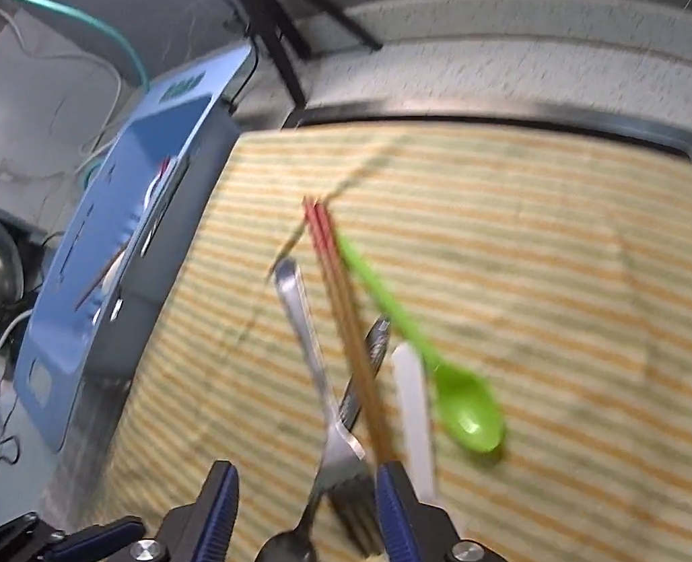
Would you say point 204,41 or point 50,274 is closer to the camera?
point 50,274

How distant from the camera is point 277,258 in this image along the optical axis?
0.875ft

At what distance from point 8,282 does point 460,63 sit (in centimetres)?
77.2

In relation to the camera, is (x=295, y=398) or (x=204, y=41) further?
(x=204, y=41)

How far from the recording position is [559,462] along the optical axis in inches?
5.51

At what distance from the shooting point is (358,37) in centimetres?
37.9

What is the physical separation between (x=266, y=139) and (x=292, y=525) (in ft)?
0.927

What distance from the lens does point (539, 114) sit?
266mm

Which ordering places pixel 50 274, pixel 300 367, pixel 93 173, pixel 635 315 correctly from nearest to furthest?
pixel 635 315 → pixel 300 367 → pixel 50 274 → pixel 93 173

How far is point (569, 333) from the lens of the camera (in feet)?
0.534

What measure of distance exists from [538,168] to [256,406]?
20.8 cm

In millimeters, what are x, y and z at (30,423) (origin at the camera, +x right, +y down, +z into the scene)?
(-442, 179, 433)

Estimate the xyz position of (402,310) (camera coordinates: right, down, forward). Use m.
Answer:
(0.028, 0.014, 0.204)

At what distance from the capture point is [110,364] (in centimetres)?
28.0

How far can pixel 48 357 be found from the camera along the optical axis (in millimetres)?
294

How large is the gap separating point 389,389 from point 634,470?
0.120 m

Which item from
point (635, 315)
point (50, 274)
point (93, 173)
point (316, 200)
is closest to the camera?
point (635, 315)

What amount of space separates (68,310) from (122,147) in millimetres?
196

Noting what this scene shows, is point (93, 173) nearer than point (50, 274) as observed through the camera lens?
No

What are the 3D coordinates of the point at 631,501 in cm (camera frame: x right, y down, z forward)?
(11.6, 7.8, 11.8)

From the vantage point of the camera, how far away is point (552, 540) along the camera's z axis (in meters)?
0.126

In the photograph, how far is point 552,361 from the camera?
161mm

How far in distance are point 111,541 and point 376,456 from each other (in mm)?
141
